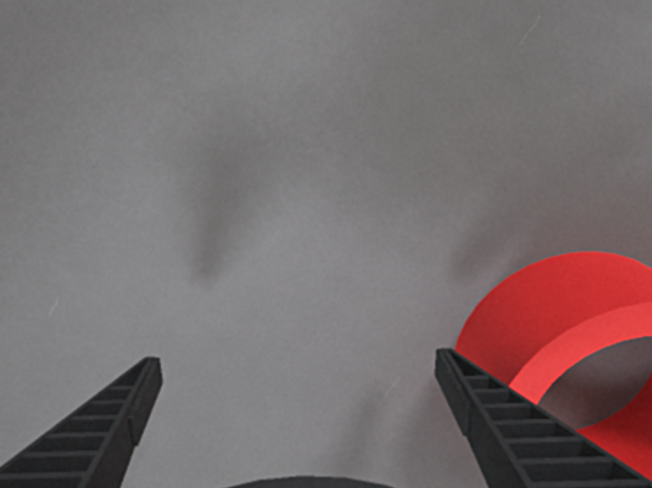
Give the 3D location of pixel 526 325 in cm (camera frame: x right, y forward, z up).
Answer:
(7.0, 18.6, -2.9)

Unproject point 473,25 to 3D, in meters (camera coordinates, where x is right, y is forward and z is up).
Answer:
(0.051, 0.186, 0.076)

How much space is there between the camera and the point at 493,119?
0.197 m

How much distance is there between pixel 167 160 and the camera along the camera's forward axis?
0.194 meters

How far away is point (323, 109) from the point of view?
0.192m

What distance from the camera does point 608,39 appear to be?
190mm

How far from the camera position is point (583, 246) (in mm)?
214

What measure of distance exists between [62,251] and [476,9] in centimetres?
18.1

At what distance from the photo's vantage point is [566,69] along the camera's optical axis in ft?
0.632

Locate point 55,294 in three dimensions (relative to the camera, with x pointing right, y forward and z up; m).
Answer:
(-0.114, 0.208, -0.021)

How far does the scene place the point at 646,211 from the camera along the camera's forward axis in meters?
0.211

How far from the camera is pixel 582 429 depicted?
24.1 cm

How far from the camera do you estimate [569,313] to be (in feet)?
0.582

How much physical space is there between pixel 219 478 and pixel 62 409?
8.0 cm
